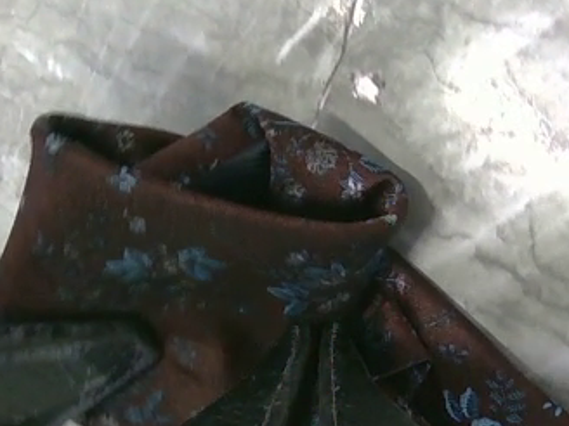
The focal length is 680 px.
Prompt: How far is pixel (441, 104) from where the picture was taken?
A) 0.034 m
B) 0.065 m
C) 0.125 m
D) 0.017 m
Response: C

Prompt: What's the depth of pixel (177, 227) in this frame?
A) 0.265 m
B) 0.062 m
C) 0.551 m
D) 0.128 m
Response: D

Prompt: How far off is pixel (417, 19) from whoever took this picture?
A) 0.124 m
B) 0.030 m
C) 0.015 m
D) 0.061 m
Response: A

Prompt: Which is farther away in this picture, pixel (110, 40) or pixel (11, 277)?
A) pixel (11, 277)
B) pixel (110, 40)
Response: B

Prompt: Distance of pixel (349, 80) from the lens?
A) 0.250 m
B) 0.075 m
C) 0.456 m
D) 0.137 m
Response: D

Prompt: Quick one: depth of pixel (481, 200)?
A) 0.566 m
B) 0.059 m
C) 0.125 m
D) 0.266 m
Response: C

